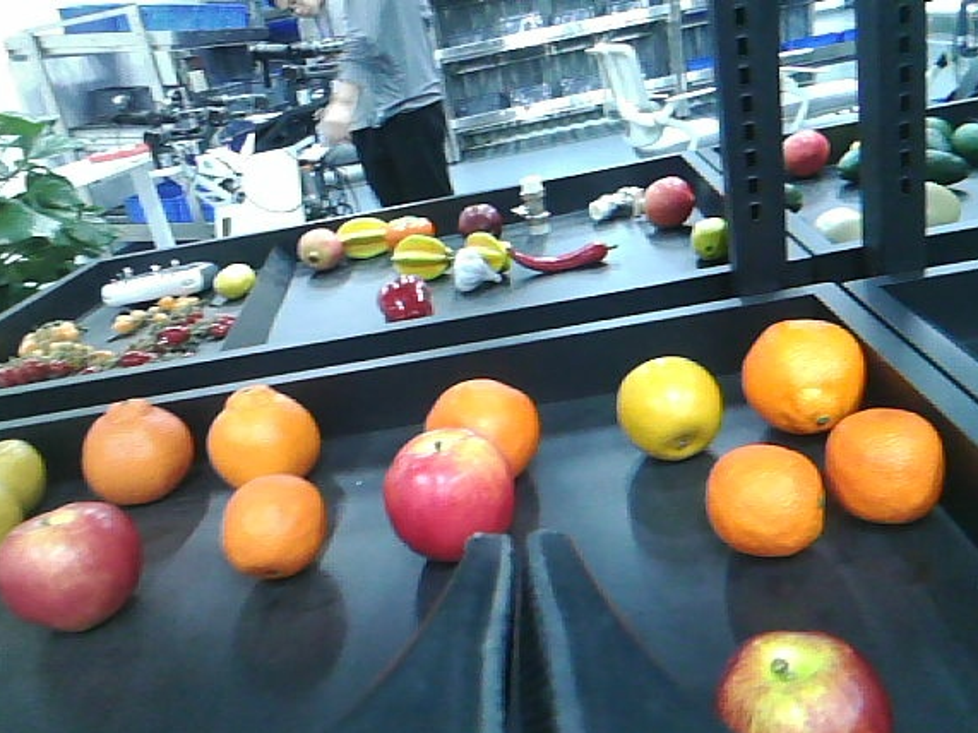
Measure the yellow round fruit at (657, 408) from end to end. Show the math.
Physical size ≈ 8.2 cm
Edge pixels: (617, 408), (721, 408)
Size in the image = 721 − 617 = 104 px
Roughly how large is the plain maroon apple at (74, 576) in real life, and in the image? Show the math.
Physical size ≈ 8.9 cm
Edge pixels: (43, 514), (98, 624)
Size in the image = √((98 − 43)² + (624 − 514)²) = 123 px
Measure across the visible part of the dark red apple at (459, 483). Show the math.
Physical size ≈ 9.0 cm
Edge pixels: (393, 524), (503, 457)
Size in the image = √((503 − 393)² + (524 − 457)²) = 129 px
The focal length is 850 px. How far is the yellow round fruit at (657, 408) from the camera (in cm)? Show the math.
Distance = focal length × physical size ÷ size in the image = 850 × 8.2 ÷ 104 = 67.0 cm
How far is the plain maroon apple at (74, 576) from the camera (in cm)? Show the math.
Distance = focal length × physical size ÷ size in the image = 850 × 8.9 ÷ 123 = 61.5 cm
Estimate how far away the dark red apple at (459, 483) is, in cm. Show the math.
Distance = focal length × physical size ÷ size in the image = 850 × 9.0 ÷ 129 = 59.3 cm
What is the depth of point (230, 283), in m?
1.436
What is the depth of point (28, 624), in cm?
65.1
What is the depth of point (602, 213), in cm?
146.4
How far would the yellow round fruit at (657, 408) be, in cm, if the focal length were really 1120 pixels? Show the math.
Distance = focal length × physical size ÷ size in the image = 1120 × 8.2 ÷ 104 = 88.3 cm
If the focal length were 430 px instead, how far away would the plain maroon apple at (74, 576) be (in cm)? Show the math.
Distance = focal length × physical size ÷ size in the image = 430 × 8.9 ÷ 123 = 31.1 cm
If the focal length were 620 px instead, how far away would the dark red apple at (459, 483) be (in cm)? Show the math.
Distance = focal length × physical size ÷ size in the image = 620 × 9.0 ÷ 129 = 43.3 cm
